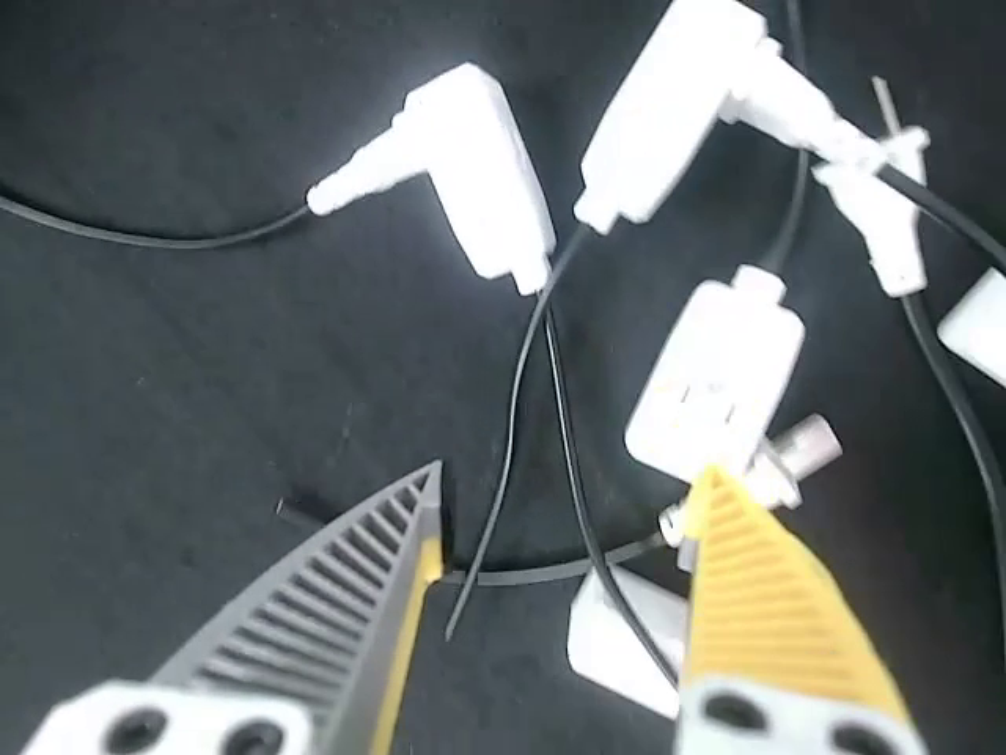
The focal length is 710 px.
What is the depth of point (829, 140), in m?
0.165
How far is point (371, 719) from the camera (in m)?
0.085
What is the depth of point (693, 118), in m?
0.160
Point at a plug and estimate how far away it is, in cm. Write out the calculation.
Position in the image: (720, 373)
Edges: (675, 475), (767, 272)
Size in pixels = sqrt((767 - 675)^2 + (475 - 272)^2) = 223 px
Actual size ≈ 5.6 cm
Depth = focal length * actual size / size in pixels = 710 * 5.6 / 223 = 17.8 cm
